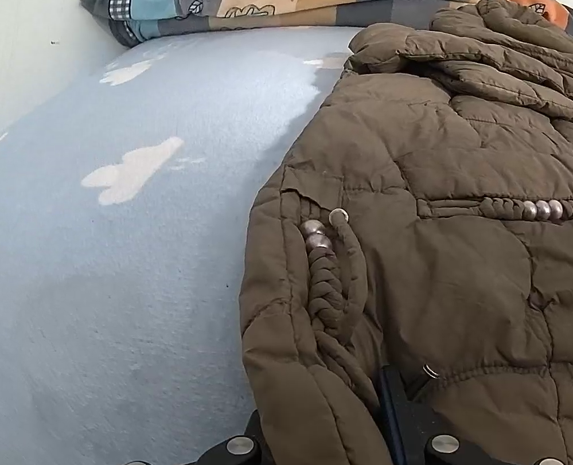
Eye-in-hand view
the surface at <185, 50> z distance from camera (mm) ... 598
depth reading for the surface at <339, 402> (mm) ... 80
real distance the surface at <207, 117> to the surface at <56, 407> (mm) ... 280
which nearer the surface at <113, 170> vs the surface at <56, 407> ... surface at <56, 407>
